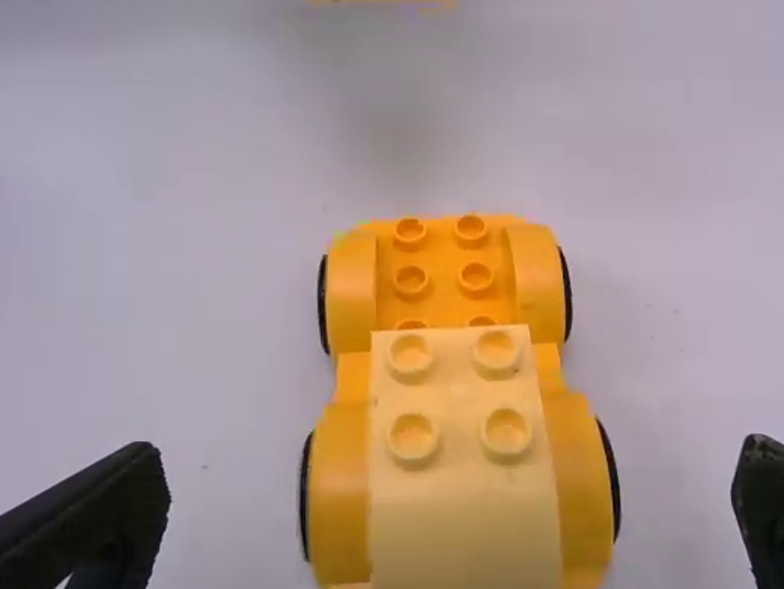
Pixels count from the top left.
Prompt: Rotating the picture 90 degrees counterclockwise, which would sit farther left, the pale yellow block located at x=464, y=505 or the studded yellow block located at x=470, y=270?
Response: The studded yellow block.

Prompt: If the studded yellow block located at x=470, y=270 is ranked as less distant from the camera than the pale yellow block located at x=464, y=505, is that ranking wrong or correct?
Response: Wrong.

